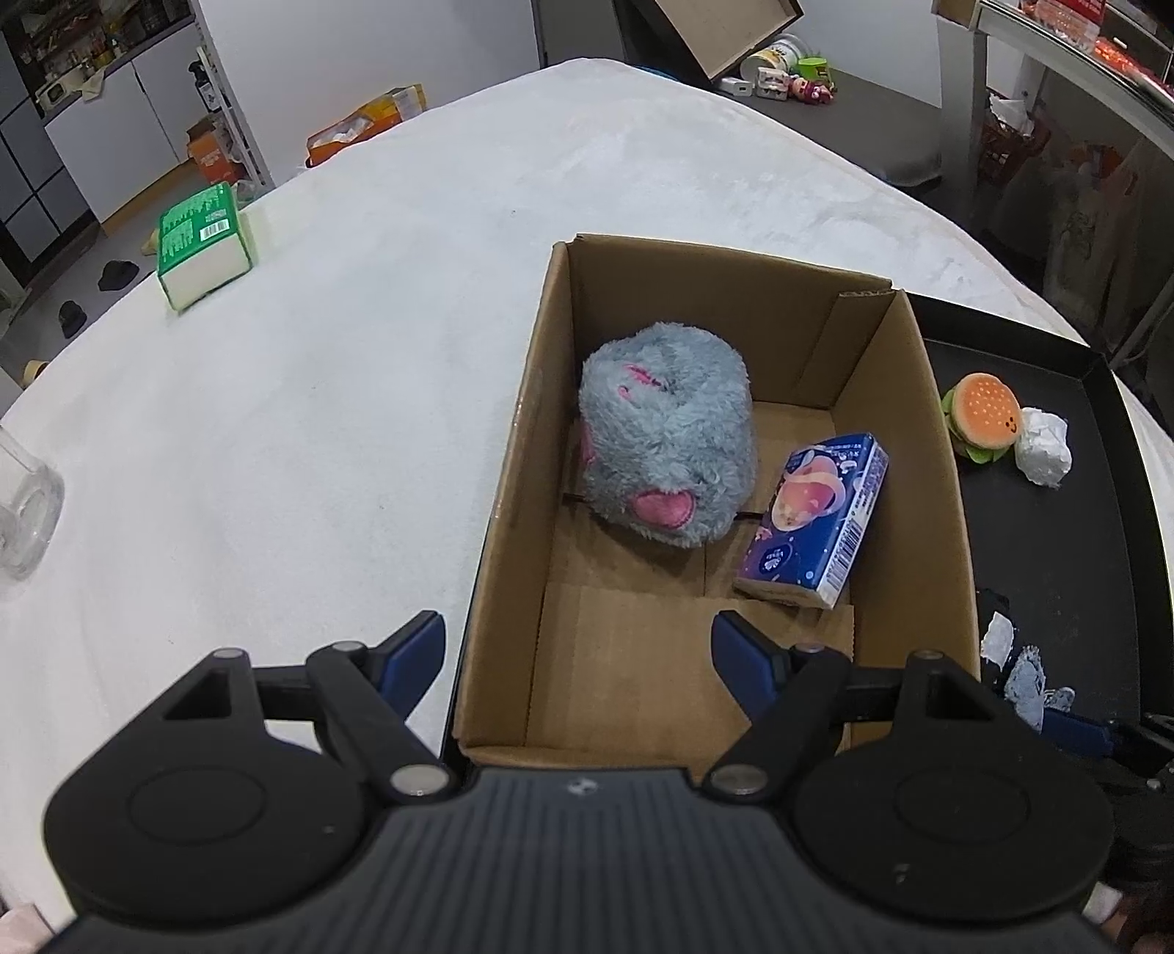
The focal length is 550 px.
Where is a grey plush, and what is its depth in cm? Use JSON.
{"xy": [668, 439], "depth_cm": 19.7}
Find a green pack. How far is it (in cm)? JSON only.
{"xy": [201, 249], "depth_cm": 39.5}
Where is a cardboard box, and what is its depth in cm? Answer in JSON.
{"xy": [946, 470], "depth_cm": 15.8}
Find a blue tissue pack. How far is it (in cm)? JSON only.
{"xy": [815, 514], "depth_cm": 20.1}
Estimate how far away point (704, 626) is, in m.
0.225
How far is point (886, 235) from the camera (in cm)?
35.6
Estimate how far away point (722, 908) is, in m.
0.039
